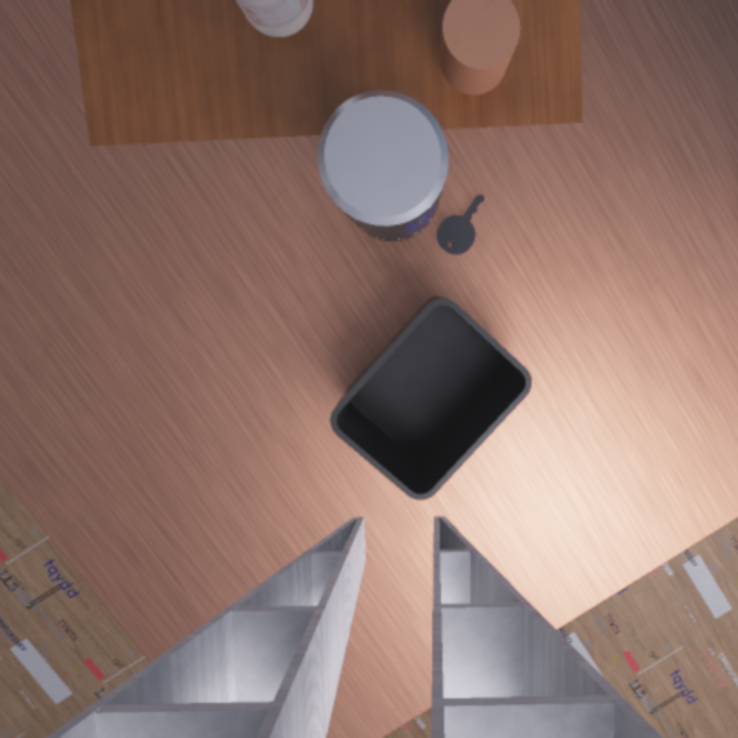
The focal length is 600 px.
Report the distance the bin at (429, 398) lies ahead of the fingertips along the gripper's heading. 27.8 cm
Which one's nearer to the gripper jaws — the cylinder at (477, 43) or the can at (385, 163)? the can
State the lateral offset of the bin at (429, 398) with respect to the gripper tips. 0.6 cm right
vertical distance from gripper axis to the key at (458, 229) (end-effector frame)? 11.4 cm up
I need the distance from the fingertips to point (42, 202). 39.4 cm
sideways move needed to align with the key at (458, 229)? 2.7 cm right
